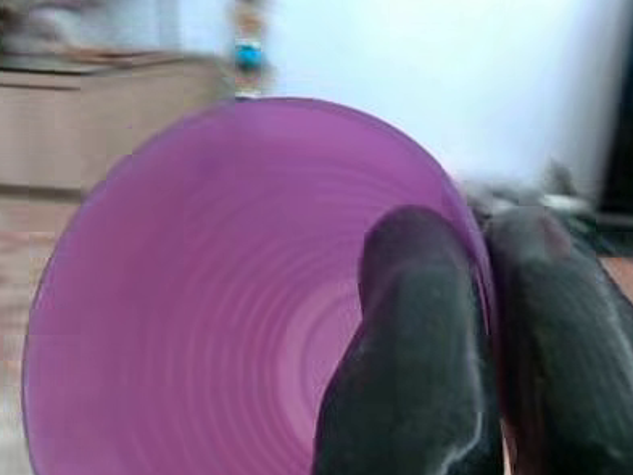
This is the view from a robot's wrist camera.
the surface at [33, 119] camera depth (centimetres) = 93.2
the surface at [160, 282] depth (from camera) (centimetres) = 12.2
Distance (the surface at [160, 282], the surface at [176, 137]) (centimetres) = 2.8
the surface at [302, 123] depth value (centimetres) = 11.3
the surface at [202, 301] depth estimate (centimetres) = 13.1
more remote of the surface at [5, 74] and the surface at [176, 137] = surface at [5, 74]
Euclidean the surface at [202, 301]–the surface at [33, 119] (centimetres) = 89.6
